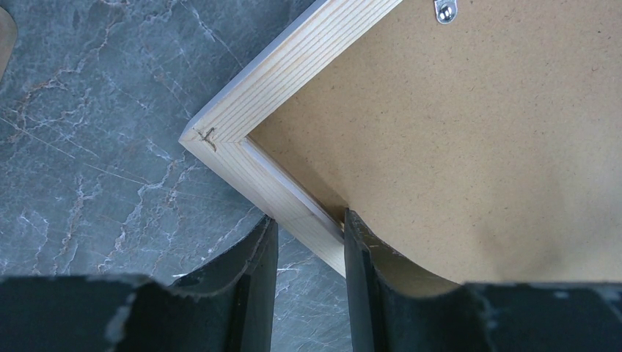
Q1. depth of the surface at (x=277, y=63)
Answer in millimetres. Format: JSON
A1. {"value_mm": 107}

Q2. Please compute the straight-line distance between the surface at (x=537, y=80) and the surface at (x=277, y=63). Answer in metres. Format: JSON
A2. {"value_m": 0.11}

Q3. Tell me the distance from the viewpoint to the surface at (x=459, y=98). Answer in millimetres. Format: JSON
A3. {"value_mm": 129}

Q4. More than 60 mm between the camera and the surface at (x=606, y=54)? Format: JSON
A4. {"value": true}

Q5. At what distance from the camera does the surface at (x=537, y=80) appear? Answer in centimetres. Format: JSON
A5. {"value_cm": 13}

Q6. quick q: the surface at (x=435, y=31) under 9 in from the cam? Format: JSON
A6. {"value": true}

